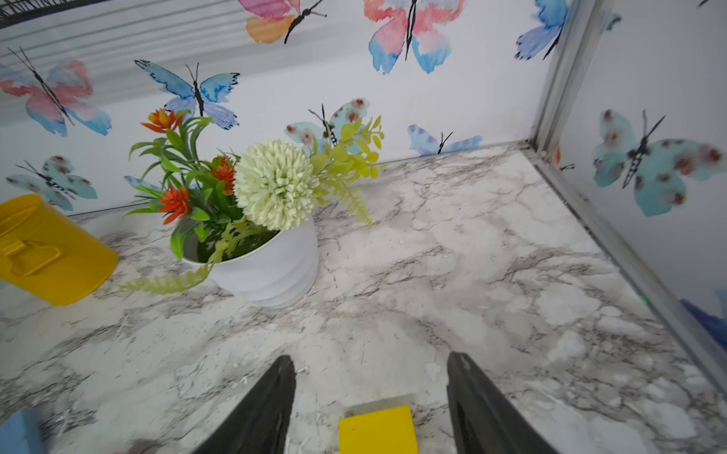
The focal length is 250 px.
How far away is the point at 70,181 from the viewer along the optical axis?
1.555ft

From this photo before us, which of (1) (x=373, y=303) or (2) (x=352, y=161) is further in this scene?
(1) (x=373, y=303)

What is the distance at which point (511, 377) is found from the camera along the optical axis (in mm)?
227

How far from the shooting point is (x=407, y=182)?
0.415 m

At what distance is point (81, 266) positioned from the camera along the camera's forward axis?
1.102 ft

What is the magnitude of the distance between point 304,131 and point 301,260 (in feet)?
0.853

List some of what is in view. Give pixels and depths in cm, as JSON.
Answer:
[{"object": "yellow block", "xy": [377, 430], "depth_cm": 20.6}]

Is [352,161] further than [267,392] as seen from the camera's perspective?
Yes

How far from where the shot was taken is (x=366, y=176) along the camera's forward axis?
0.235 meters

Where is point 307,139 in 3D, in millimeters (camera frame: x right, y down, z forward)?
(-102, -141, 449)

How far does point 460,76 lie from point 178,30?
400 mm

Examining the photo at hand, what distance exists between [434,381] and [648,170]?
0.342 metres

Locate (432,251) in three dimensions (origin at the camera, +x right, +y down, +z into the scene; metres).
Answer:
(0.085, 0.031, 0.323)

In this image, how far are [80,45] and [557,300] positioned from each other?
0.656m

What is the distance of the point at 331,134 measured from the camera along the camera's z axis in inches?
17.51

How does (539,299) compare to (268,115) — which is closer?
(539,299)

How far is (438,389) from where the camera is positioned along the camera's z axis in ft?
0.752

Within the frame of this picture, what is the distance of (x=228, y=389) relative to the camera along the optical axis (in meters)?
0.253
